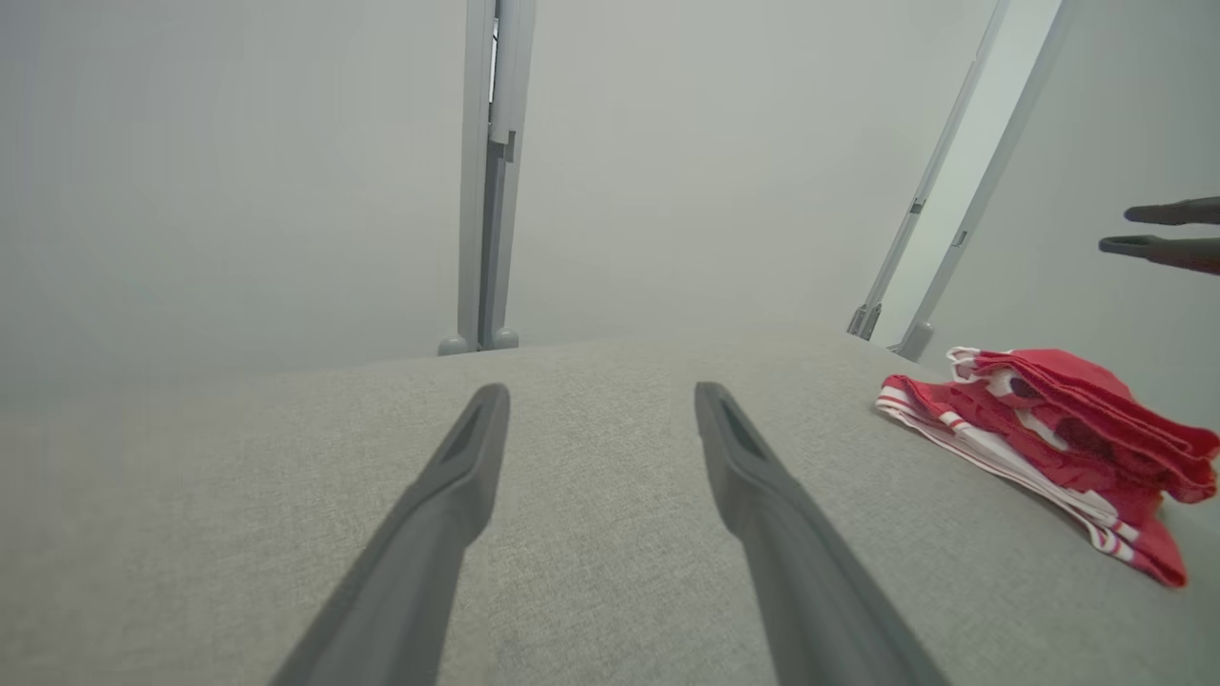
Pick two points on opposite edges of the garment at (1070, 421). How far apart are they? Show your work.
True size ≈ 9.3 cm
Edges: (1030, 490), (1101, 368)
Size in the image = √((1101 − 1030)² + (490 − 368)²) = 141 px
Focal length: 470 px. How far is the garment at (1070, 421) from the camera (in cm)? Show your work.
Depth = focal length × true size / size in the image = 470 × 9.3 / 141 = 31.0 cm
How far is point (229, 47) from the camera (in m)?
0.393
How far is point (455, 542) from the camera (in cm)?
7.3
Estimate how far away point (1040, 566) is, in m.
0.238
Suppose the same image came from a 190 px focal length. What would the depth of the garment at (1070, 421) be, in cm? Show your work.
Depth = focal length × true size / size in the image = 190 × 9.3 / 141 = 12.5 cm
